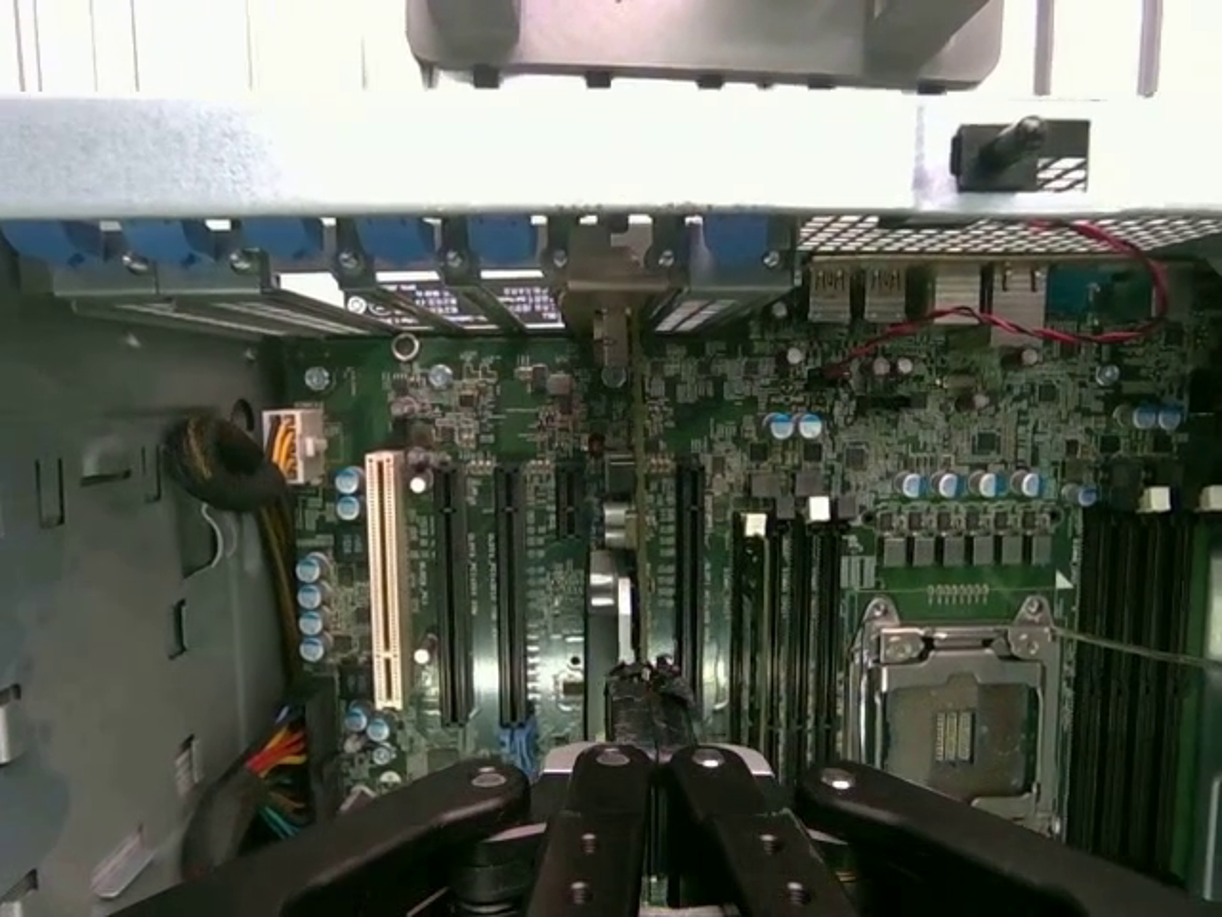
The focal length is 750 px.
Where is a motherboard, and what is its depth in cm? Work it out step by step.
Position in the image: (875, 549)
Endpoints: (296, 514), (1187, 568)
Apparent span = √((1187 - 296)² + (568 - 514)²) = 893 px
Actual span ≈ 31.0 cm
Distance from the camera = focal length × actual span / apparent span = 750 × 31.0 / 893 = 26.0 cm
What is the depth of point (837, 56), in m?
0.26
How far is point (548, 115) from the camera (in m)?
0.10
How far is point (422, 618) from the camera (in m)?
0.26
